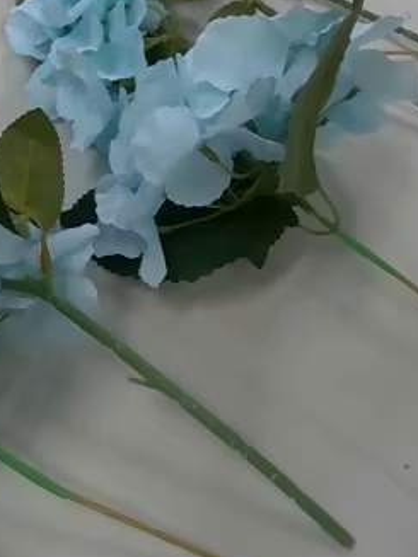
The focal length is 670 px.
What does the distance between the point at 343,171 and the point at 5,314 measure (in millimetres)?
219

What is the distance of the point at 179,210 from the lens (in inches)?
12.87

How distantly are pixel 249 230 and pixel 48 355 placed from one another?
115 mm

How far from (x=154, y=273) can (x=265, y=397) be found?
7.7cm

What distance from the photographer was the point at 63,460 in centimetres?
27.4

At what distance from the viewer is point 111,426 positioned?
0.287 m

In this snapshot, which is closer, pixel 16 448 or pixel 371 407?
pixel 16 448

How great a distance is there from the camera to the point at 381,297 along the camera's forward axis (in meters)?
0.363

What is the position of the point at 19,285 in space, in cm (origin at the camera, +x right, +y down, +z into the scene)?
(-7.5, 0.3, 26.2)

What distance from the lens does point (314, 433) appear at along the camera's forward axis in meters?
0.313

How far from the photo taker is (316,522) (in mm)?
293

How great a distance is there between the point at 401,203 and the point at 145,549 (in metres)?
0.245

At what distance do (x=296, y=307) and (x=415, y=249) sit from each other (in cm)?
9.0

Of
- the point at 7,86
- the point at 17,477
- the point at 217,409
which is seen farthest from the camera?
the point at 7,86

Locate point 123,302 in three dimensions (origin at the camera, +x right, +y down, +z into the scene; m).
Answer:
(-0.041, 0.011, 0.317)

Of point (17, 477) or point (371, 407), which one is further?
point (371, 407)

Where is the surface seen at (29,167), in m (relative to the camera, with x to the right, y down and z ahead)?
(-0.073, -0.045, 0.266)

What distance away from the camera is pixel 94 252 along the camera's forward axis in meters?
0.305

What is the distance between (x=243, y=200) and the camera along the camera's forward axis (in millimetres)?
329

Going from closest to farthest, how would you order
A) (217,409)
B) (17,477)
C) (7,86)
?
(17,477) → (217,409) → (7,86)

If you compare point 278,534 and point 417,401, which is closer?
point 278,534

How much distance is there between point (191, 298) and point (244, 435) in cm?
7.0

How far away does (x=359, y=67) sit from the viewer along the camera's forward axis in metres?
0.327
